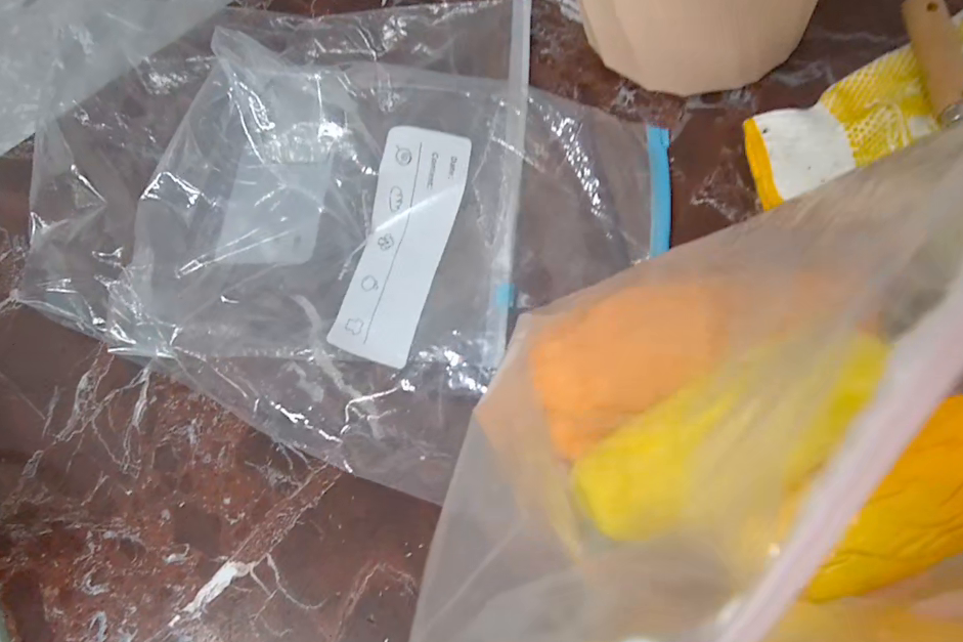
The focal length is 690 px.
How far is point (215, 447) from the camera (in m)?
0.416
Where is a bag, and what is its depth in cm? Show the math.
Position in the image: (207, 230)
Edges: (183, 378), (518, 0)
Span in the image = sqrt((518 - 183)^2 + (378 - 0)^2) = 505 px
True span ≈ 34.5 cm
Distance from the camera = focal length * true span / span in the image = 690 * 34.5 / 505 = 47.1 cm
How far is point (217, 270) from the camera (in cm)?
46.4
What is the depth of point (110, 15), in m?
0.590
